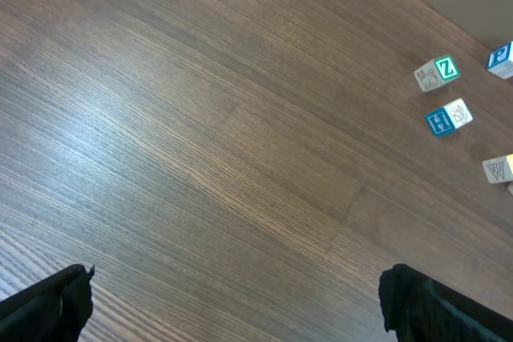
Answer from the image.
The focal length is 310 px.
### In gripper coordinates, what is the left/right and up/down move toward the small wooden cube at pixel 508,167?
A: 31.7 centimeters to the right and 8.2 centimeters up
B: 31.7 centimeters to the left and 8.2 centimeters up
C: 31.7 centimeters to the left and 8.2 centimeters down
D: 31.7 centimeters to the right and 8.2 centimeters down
D

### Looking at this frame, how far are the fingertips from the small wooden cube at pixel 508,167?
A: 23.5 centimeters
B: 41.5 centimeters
B

